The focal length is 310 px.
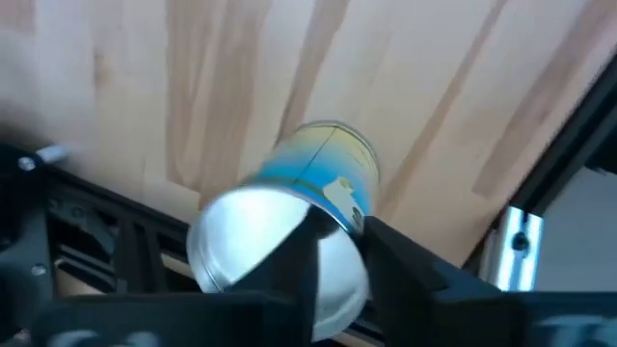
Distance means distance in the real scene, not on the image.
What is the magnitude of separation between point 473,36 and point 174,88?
0.168 meters

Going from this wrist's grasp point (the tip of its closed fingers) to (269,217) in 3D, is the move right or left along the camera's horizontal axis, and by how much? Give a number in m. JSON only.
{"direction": "left", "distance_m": 0.024}

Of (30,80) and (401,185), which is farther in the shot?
(30,80)

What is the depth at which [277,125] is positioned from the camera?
18.7 cm

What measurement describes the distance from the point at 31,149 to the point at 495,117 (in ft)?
1.032

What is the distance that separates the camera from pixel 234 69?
0.588 ft

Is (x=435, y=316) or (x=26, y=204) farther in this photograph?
(x=26, y=204)

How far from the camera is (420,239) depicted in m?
0.196

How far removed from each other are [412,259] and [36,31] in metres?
0.257

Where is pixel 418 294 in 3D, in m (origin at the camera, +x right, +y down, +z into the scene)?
(0.021, 0.023, 0.062)

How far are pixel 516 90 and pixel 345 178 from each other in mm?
104

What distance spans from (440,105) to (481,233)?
0.082 meters

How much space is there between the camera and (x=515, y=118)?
6.24 inches

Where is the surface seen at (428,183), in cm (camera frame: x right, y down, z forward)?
(6.8, 0.4, 18.1)

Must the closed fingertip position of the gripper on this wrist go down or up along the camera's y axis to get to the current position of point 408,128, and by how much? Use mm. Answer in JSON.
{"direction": "up", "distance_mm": 46}

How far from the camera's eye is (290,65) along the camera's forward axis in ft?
0.564

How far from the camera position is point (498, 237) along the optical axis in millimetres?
178

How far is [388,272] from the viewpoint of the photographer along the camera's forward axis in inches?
3.12

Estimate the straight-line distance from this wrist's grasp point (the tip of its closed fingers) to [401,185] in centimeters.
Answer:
8.8

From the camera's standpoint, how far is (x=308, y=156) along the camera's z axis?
0.406 feet

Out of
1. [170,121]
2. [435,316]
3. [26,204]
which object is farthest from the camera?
[26,204]

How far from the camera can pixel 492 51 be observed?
0.491 ft

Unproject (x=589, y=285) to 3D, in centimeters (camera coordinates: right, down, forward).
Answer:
(16.4, 6.4, 18.3)

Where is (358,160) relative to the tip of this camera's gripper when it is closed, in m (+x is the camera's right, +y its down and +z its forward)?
(0.012, -0.027, 0.038)

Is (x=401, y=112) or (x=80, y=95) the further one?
(x=80, y=95)

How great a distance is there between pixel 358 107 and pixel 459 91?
52 millimetres

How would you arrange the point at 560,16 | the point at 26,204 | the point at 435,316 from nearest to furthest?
1. the point at 435,316
2. the point at 560,16
3. the point at 26,204
